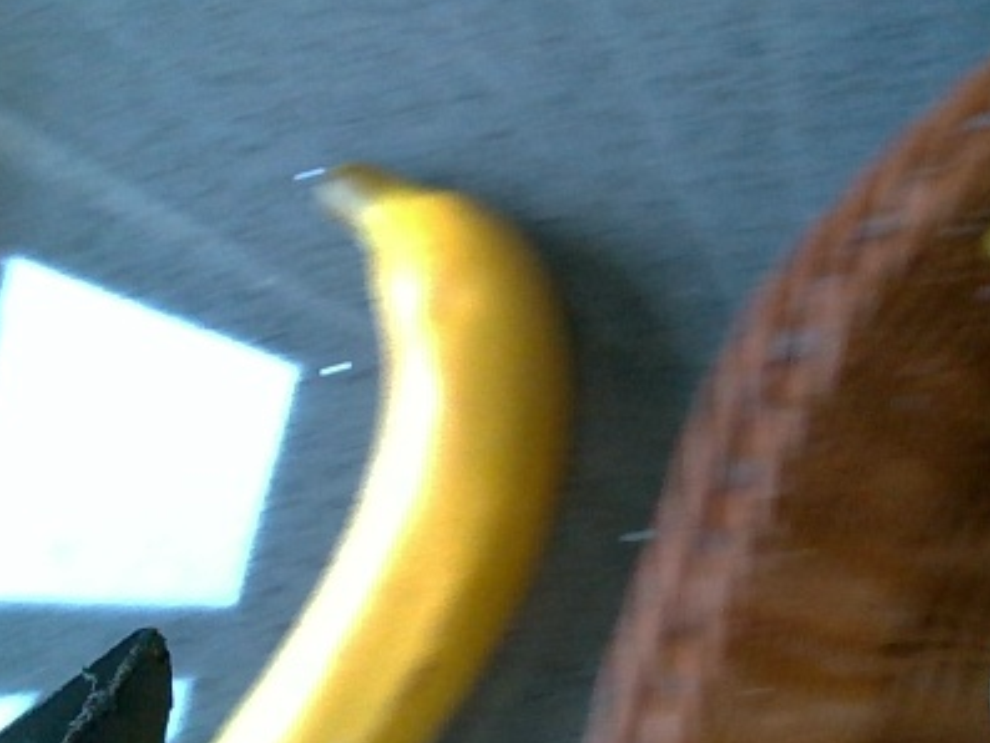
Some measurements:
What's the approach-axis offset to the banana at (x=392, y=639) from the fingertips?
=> Something like 0.085 m.
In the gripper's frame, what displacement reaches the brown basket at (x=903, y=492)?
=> Shift 0.068 m to the right, 0.032 m down and 0.081 m forward.
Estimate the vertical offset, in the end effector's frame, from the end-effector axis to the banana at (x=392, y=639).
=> The gripper's vertical error to the banana at (x=392, y=639), expressed in its own frame, is 0.072 m down.
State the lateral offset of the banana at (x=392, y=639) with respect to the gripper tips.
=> 0.031 m to the left, approximately.
